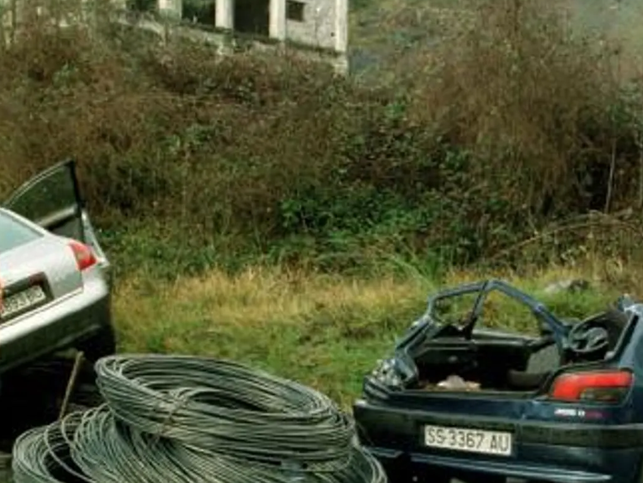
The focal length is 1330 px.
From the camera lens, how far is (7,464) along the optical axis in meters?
9.31

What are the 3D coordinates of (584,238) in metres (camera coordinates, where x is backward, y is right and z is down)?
(-16.83, 3.32, -0.04)

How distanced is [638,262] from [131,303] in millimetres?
5737

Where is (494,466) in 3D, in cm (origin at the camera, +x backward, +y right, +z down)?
(-703, 91, 119)

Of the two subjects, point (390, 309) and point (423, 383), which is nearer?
point (423, 383)

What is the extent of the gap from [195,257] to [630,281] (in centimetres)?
562

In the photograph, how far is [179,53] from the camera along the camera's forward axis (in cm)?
1987

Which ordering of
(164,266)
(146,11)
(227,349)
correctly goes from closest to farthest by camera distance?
1. (227,349)
2. (164,266)
3. (146,11)

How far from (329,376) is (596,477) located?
5573mm

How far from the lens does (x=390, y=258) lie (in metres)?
16.7

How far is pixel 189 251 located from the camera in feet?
56.4

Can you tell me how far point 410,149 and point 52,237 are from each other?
890cm

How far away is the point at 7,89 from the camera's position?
59.4 feet

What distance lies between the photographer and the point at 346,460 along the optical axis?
6761 mm

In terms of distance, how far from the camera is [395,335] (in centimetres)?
1315

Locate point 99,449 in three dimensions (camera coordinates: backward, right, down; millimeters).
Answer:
(-6823, -1143, 1067)

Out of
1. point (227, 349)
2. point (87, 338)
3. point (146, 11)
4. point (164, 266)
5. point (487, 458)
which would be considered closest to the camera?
point (487, 458)

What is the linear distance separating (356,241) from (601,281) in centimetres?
392

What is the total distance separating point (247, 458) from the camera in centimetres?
646

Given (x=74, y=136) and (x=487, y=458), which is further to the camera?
(x=74, y=136)

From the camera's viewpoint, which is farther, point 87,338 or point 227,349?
point 227,349

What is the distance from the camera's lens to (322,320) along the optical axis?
13475 millimetres

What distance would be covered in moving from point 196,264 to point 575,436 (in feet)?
34.6
